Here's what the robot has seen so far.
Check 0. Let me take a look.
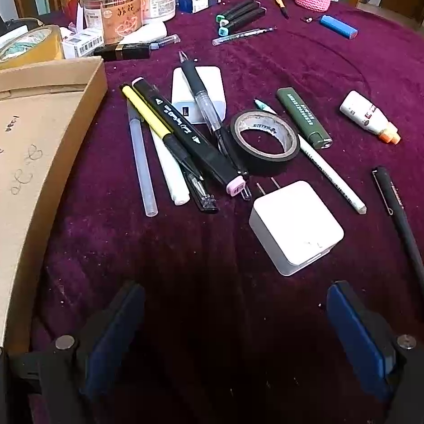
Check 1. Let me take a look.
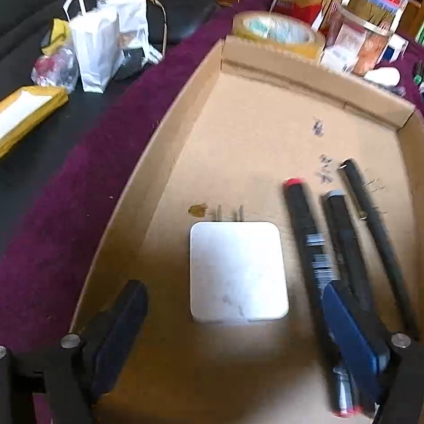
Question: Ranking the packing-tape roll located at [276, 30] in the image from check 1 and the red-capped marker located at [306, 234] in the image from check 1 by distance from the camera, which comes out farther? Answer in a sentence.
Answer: The more distant is the packing-tape roll.

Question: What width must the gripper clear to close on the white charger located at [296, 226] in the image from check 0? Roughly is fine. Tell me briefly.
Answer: Maybe 5 centimetres.

